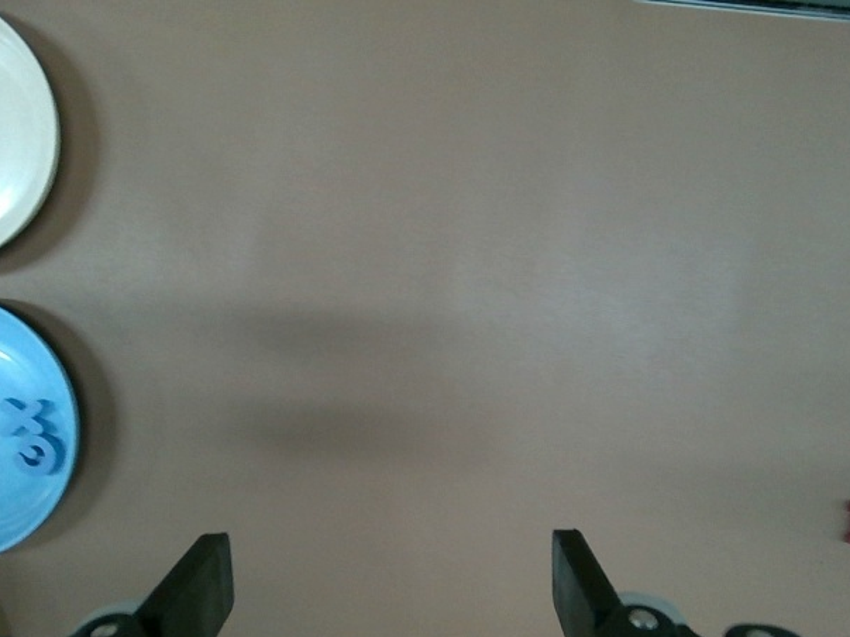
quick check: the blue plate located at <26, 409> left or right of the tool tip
Left.
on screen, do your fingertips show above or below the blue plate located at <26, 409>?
Below.
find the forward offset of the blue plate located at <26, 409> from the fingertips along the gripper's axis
Around 24.1 centimeters.
